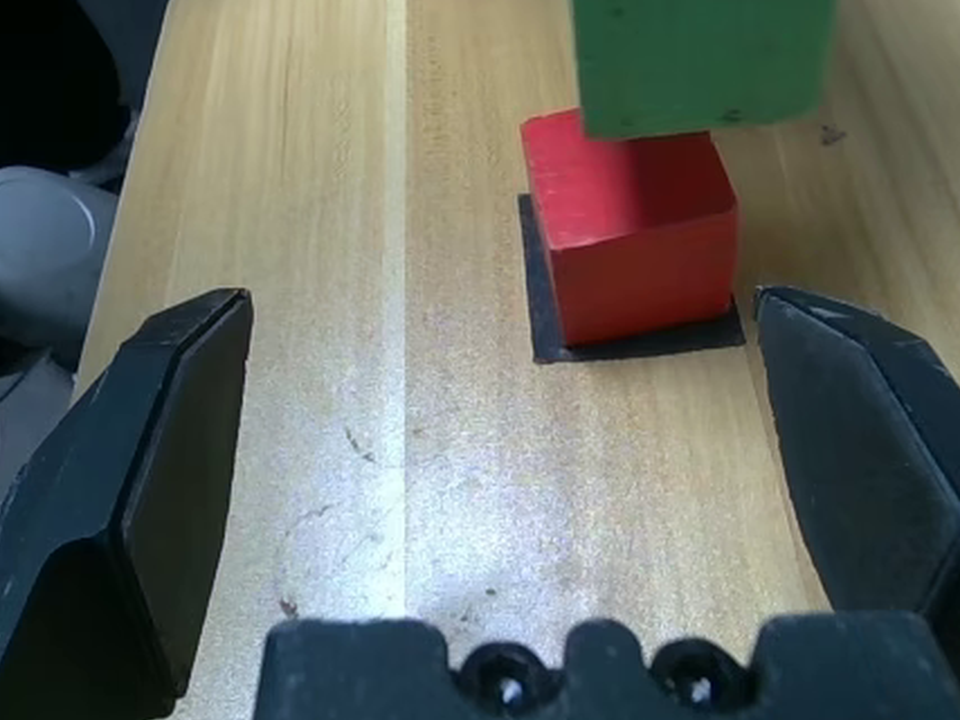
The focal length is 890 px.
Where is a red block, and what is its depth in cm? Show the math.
Location: (635, 212)
Edges: (542, 235), (734, 196)
Size in the image = sqrt((734 - 542)^2 + (235 - 196)^2) = 196 px
Physical size: about 4.1 cm
Depth = focal length * physical size / size in the image = 890 * 4.1 / 196 = 18.6 cm
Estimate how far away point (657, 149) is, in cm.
19.9
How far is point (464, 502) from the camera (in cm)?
20.1
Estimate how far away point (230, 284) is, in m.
0.251
